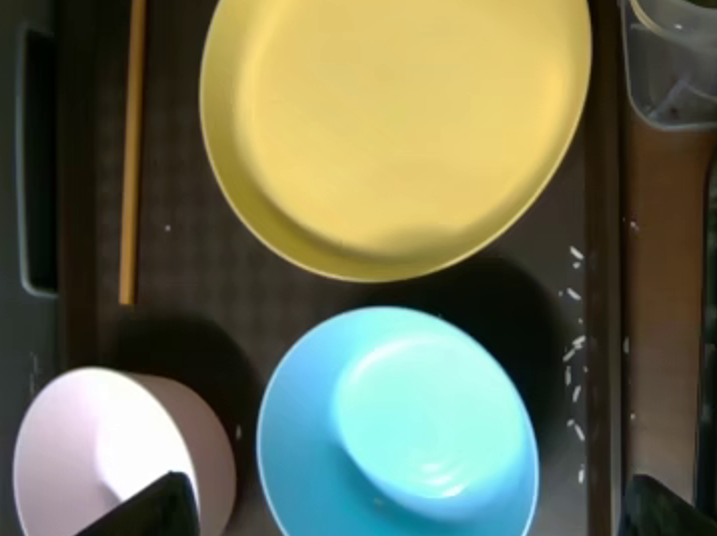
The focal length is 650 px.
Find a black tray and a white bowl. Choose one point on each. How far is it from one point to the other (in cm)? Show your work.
Black tray: at (231, 303), depth ≈ 33.7 cm
White bowl: at (119, 427), depth ≈ 34.7 cm
Difference in the image plane ≈ 9.2 cm
Depth difference = 34.7 - 33.7 = 1.0 cm
Distance = sqrt(difference in the image plane^2 + depth difference^2) = sqrt(9.2^2 + 1.0^2) = 9.3 cm
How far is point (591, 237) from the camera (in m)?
0.270
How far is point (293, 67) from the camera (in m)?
0.321
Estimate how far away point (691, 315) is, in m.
0.257
